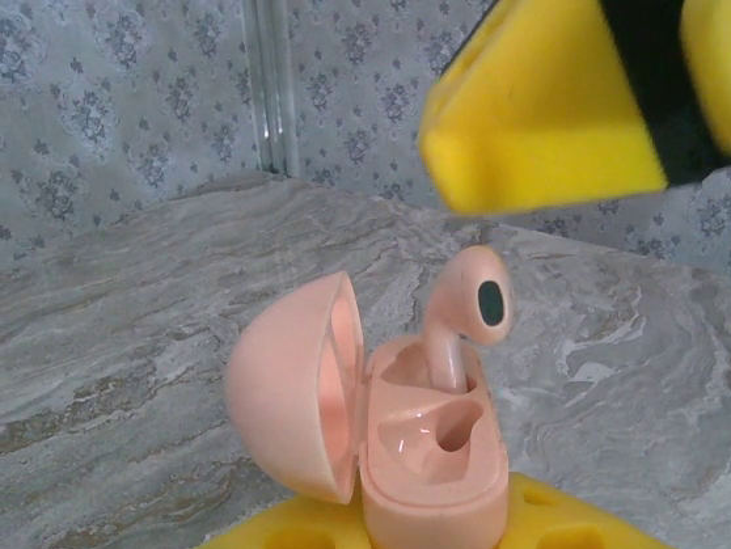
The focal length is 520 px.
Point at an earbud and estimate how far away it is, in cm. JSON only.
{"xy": [469, 304], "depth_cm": 7.5}
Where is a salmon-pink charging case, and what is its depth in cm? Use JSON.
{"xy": [435, 544], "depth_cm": 6.3}
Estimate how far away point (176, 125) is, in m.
0.611
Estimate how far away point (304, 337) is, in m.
0.067
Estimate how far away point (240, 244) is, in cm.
51.2
